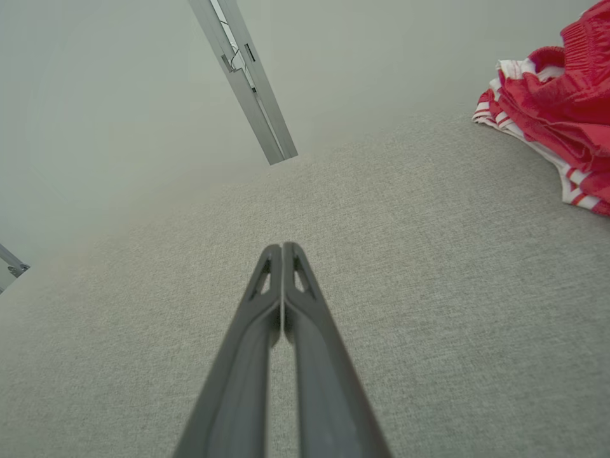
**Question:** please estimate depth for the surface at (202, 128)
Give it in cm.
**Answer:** 71.0cm.

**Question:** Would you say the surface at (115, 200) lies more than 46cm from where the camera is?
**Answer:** Yes.

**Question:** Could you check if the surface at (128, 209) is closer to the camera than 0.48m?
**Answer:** No.

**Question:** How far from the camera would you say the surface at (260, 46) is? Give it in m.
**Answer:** 0.613m.

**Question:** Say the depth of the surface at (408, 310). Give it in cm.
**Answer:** 19.7cm.

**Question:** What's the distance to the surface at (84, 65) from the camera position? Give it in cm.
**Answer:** 61.5cm.

